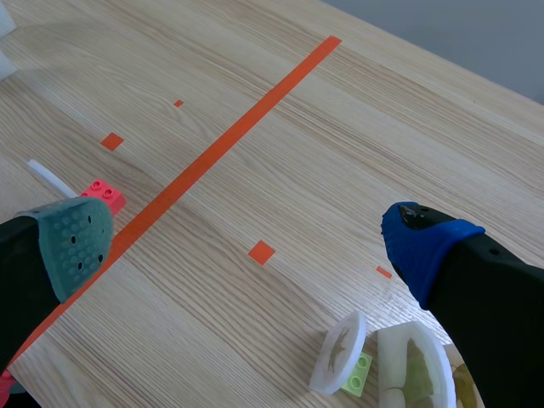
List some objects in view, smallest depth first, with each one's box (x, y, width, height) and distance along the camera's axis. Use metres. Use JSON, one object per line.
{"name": "white plastic object", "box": [377, 321, 79, 87], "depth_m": 0.225}
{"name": "white plastic object", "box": [309, 311, 57, 83], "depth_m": 0.232}
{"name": "light green toy block", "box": [342, 352, 30, 45], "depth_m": 0.278}
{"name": "red toy block", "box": [81, 178, 46, 37], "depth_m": 0.332}
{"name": "white plastic object", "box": [27, 160, 51, 38], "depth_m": 0.355}

